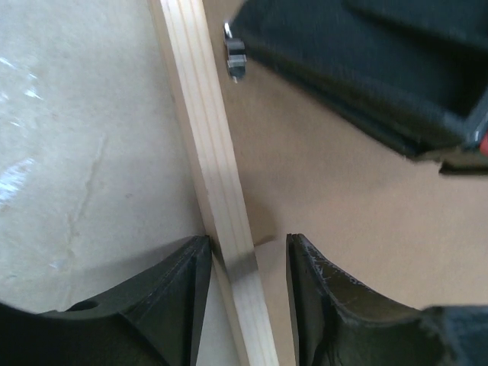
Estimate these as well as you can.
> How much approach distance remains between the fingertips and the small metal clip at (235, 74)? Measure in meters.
0.047
